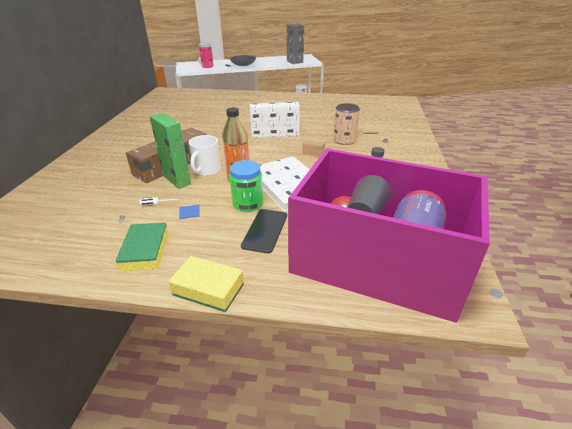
How far is the box at [274, 119] from the can at [346, 124]? Use a full sentence.
Answer:
The direct distance between the box at [274, 119] and the can at [346, 124] works out to 229 millimetres.
How far is the mug at [204, 155] from the spot at [392, 246]? Use a full sentence.
Answer:
The direct distance between the mug at [204, 155] and the spot at [392, 246] works out to 589 millimetres.
How far is the tile at [189, 211] from the spot at [51, 91]? Use a full sentence.
Answer:
The direct distance between the tile at [189, 211] and the spot at [51, 91] works out to 598 millimetres.
How far is the spot at [315, 264] from the spot at [539, 268]? Use a full sentence.
Answer:
The direct distance between the spot at [315, 264] and the spot at [539, 268] works out to 1723 millimetres.
How far is the spot at [208, 296] from the spot at [217, 267]? Use a full sentence.
Answer:
The direct distance between the spot at [208, 296] and the spot at [217, 267] works out to 61 millimetres.
Compare the depth of the spot at [217, 267] and the box at [274, 119]; which is closer to the camera? Use a full sentence.
Answer:
For the spot at [217, 267] versus the box at [274, 119], closer to the camera is the spot at [217, 267].
How far back is the can at [346, 124] relative to the tile at [189, 211], as seen by the camera? Use a full sentence.
Answer:
The camera's distance to the can at [346, 124] is greater than its distance to the tile at [189, 211] by 250 millimetres.
